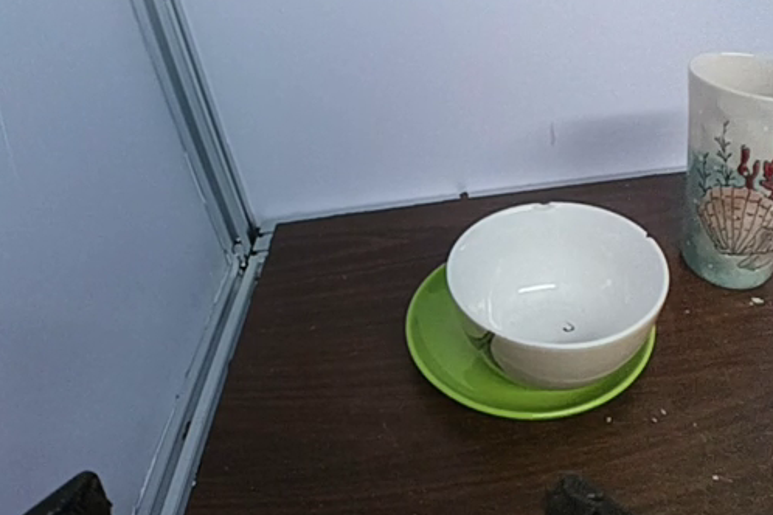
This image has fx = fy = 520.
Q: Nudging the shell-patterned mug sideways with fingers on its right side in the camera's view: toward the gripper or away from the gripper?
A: Toward the gripper
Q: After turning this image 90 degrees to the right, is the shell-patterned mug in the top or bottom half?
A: Bottom
